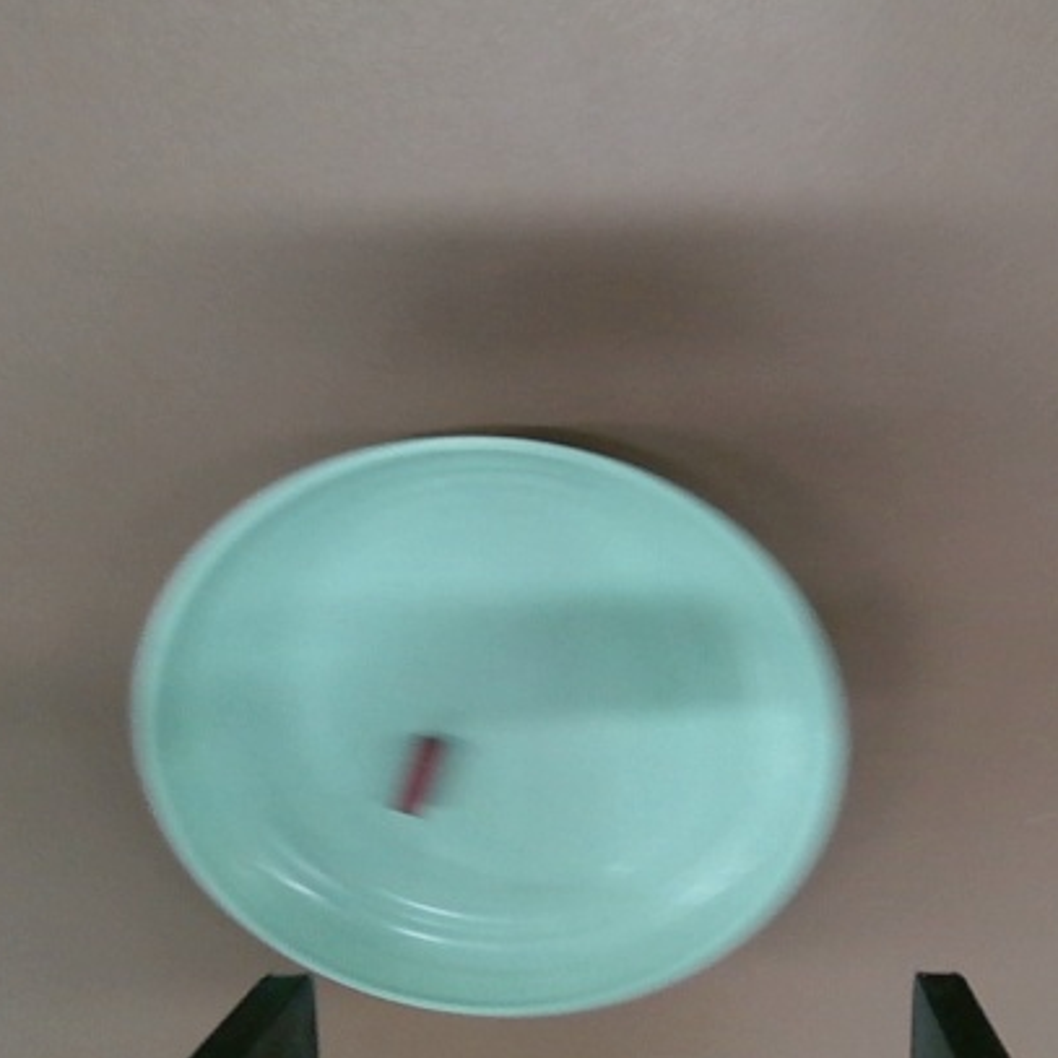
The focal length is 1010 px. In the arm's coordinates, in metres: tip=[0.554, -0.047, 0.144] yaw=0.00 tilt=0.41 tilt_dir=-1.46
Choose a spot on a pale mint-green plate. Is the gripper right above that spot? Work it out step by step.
Pale mint-green plate: pixel (521, 601)
Spot straight below the gripper: (617, 596)
Offset right in the picture ≈ -0.028 m
Offset up in the picture ≈ -0.001 m
Picture right, in the arm's axes = (cos(yaw), sin(yaw)) = (cos(0.00), sin(0.00)) = (1.000, 0.000)
Picture up, in the arm's axes = (-sin(yaw), cos(yaw)) = (0.000, 1.000)
Move = offset right × picture right + offset up × picture up = -0.028 × (1.000, 0.000) + (-0.001) × (0.000, 1.000) = (-0.028, -0.001) m
Target = tip + move = (0.554, -0.047) + (-0.028, -0.001) = (0.526, -0.048) m
Distance to move = √((-0.028)² + (-0.001)²) = 0.028 m
Lined up (within 0.02 m)? 0.028 ≥ 0.02, so no
